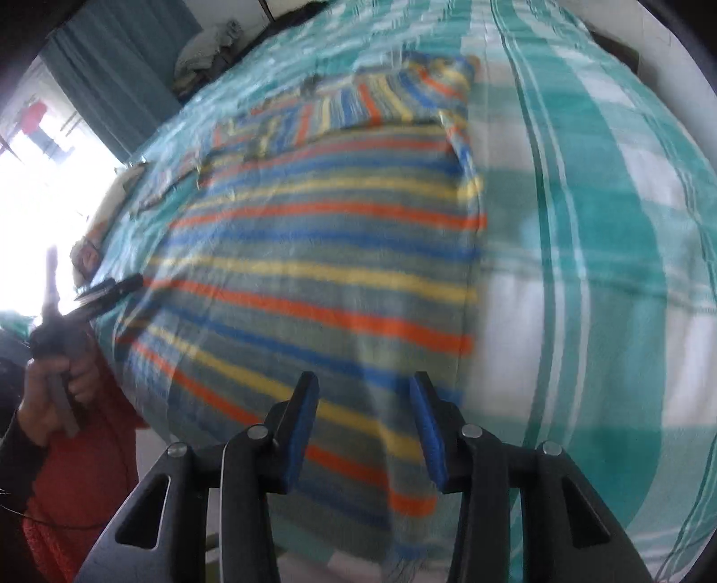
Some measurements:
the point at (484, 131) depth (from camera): 16.5 cm
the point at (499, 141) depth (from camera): 15.7 cm
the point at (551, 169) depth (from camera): 13.6 cm
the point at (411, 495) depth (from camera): 9.3 cm
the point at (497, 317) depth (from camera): 11.4 cm
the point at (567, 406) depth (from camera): 8.9 cm
